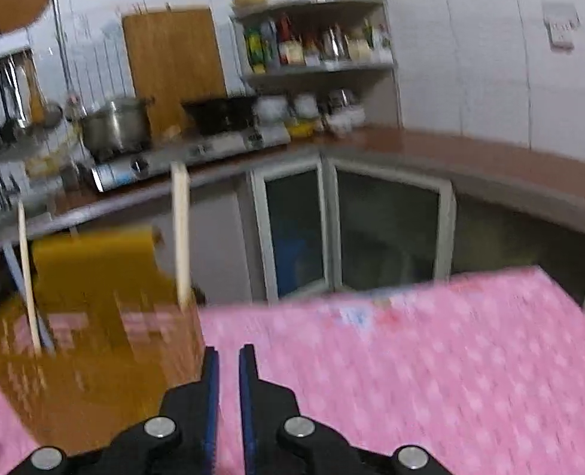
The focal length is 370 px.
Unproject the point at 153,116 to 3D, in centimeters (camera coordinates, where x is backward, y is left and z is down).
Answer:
(-145.0, 58.1, -53.2)

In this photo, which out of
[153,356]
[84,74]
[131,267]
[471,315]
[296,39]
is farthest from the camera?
[296,39]

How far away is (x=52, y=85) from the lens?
1164 millimetres

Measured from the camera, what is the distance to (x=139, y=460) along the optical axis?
0.193 ft

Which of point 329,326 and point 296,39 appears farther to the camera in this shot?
point 296,39

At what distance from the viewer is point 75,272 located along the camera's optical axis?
0.232 meters

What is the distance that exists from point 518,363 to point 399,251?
0.959 meters

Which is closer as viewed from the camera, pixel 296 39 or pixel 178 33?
pixel 178 33

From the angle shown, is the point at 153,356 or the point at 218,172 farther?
the point at 218,172

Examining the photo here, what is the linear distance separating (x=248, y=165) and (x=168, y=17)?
2.850 ft

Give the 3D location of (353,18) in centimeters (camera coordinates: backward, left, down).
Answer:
(-155.3, -34.1, -106.0)

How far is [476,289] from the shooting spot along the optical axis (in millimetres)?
422

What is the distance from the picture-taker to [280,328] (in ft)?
1.263

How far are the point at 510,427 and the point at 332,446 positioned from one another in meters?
0.265

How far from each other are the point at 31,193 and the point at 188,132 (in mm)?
700

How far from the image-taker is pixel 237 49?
1640 mm

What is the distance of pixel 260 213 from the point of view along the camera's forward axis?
4.159 feet

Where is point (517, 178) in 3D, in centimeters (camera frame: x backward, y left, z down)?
(-82.5, -59.3, -15.9)

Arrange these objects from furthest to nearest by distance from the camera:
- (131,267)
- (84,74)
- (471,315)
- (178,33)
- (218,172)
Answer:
(178,33) → (84,74) → (218,172) → (471,315) → (131,267)

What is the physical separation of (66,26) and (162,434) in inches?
65.42

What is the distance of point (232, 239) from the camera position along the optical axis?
51.24 inches

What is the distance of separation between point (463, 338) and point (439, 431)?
12.3cm

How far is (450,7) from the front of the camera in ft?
3.992
